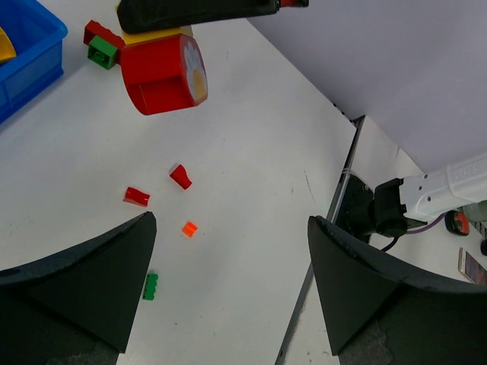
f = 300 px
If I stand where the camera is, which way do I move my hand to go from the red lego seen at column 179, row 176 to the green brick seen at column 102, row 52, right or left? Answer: left
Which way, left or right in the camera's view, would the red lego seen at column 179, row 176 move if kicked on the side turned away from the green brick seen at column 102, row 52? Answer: left
